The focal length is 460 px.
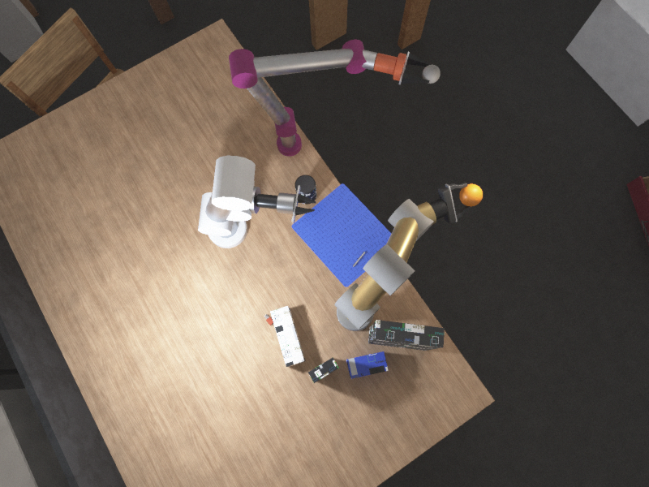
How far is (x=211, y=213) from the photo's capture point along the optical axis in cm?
142.3

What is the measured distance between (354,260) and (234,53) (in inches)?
31.00

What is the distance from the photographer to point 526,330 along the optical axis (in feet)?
7.697

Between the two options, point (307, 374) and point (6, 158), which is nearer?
point (307, 374)

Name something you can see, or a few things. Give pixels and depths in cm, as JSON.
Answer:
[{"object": "can", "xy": [307, 187], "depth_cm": 161.4}, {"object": "box", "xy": [367, 364], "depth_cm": 149.1}]

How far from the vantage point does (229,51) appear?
1894 millimetres

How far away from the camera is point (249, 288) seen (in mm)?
1636

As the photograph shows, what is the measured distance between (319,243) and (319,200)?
16.7 centimetres

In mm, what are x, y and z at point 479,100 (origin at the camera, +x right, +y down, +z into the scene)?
(906, -840, 2694)

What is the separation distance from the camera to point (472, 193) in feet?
4.706

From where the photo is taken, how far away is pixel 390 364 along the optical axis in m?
1.559

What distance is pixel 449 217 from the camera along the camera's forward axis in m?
1.464

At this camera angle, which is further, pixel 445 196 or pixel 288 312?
pixel 288 312

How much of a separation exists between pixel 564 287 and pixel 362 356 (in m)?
1.451

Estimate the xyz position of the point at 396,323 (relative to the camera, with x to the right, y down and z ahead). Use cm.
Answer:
(20.7, 23.0, 132.3)

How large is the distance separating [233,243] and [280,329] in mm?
355

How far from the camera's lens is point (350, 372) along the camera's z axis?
148.7 cm

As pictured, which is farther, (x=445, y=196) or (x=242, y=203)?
(x=445, y=196)
